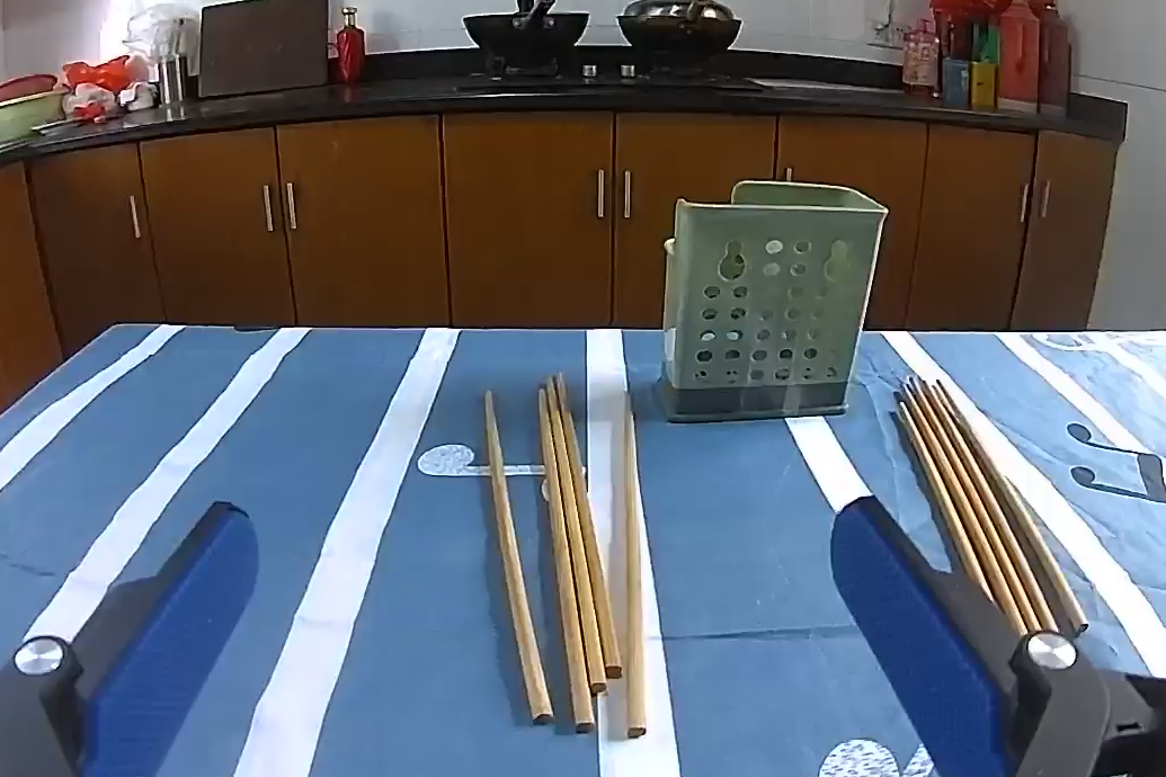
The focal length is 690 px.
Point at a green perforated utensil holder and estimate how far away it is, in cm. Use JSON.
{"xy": [766, 276], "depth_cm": 40.4}
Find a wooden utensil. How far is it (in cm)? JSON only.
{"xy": [572, 454], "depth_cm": 40.0}
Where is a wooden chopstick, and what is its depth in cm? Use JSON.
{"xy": [491, 434], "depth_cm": 42.1}
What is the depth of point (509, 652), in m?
0.265
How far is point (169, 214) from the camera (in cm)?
150.7
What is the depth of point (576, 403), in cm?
46.7
